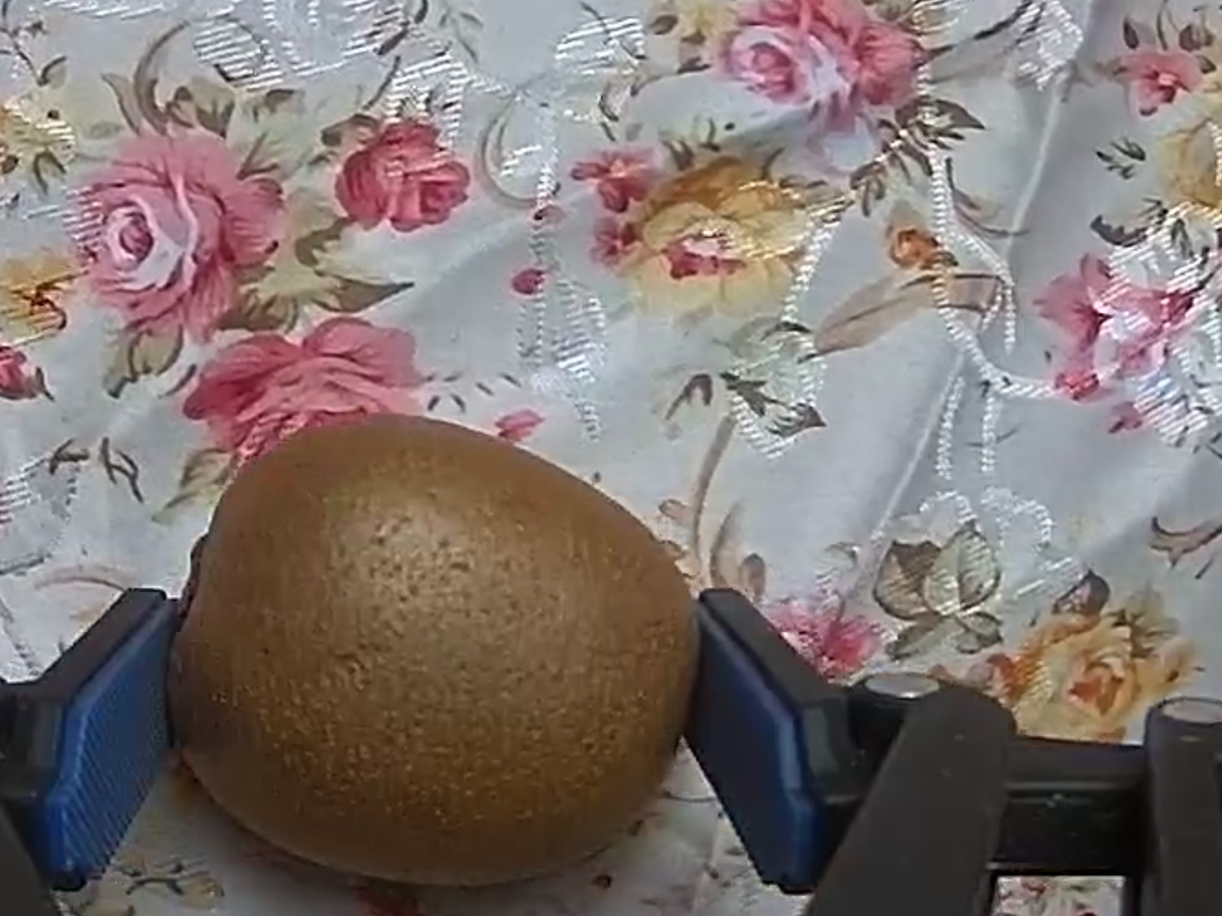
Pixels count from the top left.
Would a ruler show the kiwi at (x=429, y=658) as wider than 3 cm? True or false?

true

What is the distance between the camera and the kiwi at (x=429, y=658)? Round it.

12 cm

